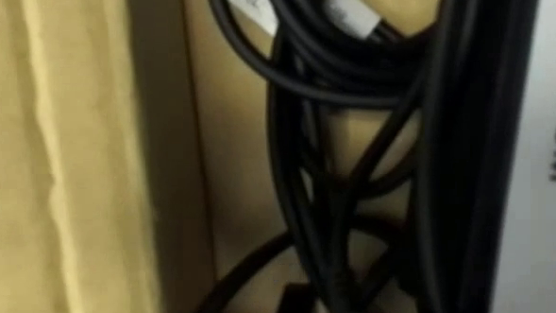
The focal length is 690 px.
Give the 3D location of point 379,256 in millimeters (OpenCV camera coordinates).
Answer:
(25, 25, 168)

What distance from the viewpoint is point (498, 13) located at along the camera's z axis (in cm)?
12.0

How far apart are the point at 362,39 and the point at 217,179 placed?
0.162ft

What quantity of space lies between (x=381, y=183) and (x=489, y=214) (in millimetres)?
48

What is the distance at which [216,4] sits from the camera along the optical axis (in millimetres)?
156

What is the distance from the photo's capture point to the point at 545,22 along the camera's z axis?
11.0 cm

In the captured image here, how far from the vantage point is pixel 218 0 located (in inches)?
6.13

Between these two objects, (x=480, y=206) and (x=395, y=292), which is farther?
(x=395, y=292)

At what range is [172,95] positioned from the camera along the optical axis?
158 millimetres

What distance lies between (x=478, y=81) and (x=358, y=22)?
49mm

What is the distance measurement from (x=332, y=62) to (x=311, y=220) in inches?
1.42

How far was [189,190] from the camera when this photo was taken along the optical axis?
0.533ft

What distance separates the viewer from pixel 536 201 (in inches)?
4.40

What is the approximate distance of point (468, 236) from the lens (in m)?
0.12

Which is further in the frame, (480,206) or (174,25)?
(174,25)

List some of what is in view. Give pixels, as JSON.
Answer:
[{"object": "black cable", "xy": [438, 131]}]

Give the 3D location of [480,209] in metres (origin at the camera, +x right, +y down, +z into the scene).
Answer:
(0.035, 0.009, 0.115)
